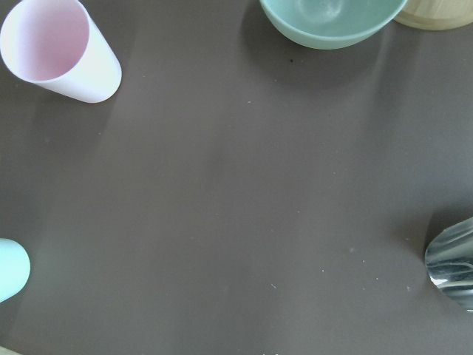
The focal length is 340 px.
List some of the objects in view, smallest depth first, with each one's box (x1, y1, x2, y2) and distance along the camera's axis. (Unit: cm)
1. light blue cup: [0, 238, 30, 302]; 31.0 cm
2. pink plastic cup: [0, 0, 121, 103]; 31.6 cm
3. light blue cup: [260, 0, 407, 50]; 33.1 cm

